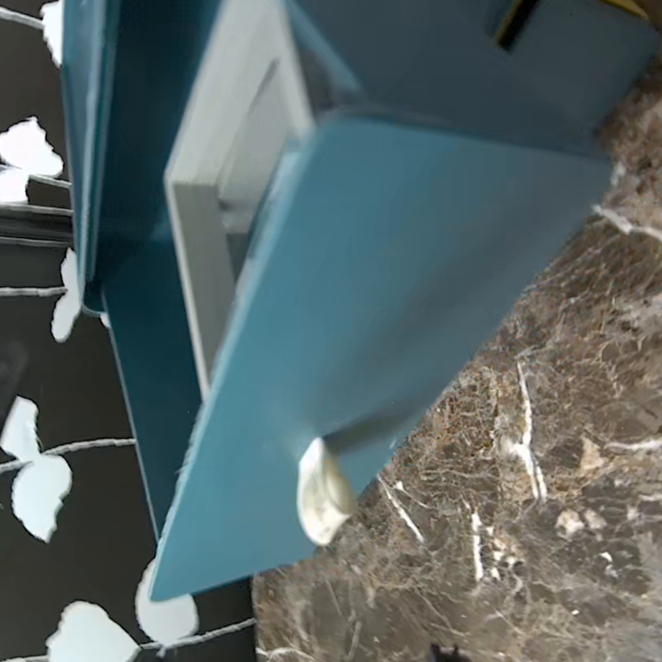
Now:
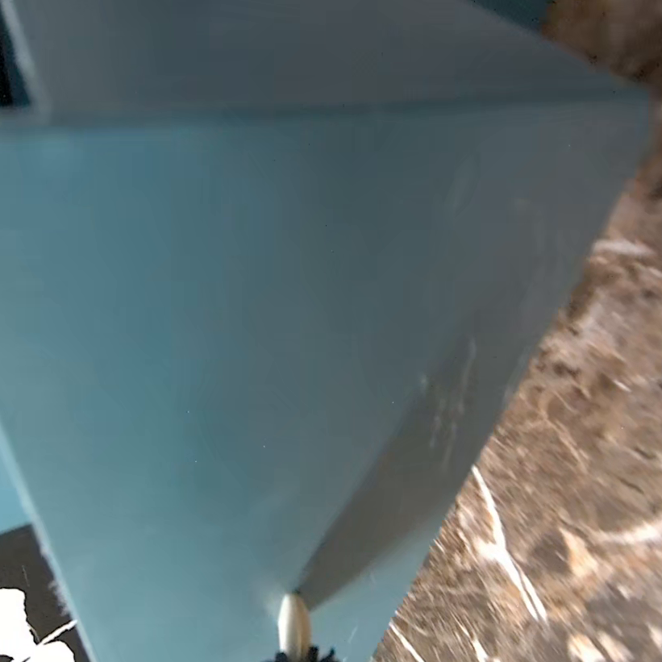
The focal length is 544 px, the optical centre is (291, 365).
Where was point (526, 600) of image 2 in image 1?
[533, 485]
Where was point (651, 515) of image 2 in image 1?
[657, 433]
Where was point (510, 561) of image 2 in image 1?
[530, 456]
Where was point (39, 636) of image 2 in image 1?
[44, 447]
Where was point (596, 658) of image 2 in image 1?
[577, 526]
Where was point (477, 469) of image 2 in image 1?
[524, 386]
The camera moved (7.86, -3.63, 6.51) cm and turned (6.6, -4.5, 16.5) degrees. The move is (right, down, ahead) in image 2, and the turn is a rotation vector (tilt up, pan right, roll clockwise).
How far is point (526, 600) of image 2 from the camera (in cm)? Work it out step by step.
Same point in image 1: (533, 485)
Lens distortion: small, but non-square pixels can throw off triangulation
Depth by eye ≈ 21.4 cm
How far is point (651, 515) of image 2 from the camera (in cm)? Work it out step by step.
Same point in image 1: (657, 433)
Lens distortion: small, but non-square pixels can throw off triangulation
Depth by eye ≈ 15.7 cm
